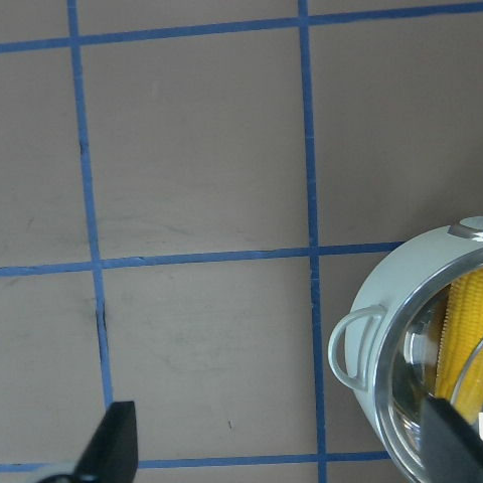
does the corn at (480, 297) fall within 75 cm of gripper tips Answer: yes
